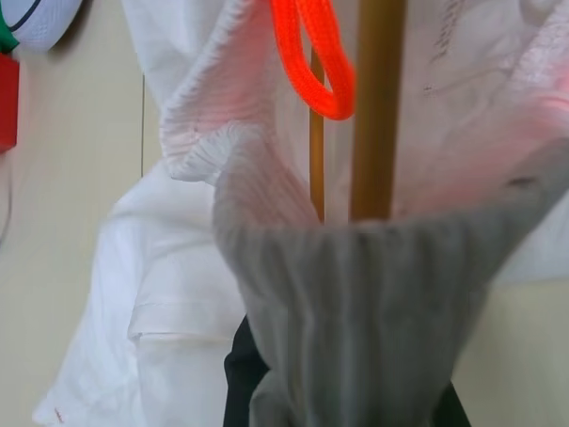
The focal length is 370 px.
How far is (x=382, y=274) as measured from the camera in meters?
0.059

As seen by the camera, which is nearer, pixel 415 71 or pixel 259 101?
pixel 259 101

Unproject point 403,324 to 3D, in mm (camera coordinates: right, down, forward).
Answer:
(19, 18, 60)

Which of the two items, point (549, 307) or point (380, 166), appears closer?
point (380, 166)

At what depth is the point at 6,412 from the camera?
1.056ft

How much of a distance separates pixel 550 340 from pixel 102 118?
0.321 meters

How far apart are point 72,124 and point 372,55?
12.70 inches

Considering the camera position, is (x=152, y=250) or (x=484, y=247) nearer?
(x=484, y=247)

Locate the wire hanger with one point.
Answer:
(376, 104)

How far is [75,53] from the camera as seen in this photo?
333 millimetres

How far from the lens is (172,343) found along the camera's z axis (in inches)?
6.17

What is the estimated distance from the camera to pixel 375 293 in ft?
0.191

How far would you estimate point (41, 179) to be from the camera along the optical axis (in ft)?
1.113

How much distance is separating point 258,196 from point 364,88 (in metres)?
0.033

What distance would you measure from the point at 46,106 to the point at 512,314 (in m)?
0.404

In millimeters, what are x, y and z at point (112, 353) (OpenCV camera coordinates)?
(-91, 74, 193)

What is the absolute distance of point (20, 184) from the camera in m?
0.359

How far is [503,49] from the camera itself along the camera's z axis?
12.1 cm
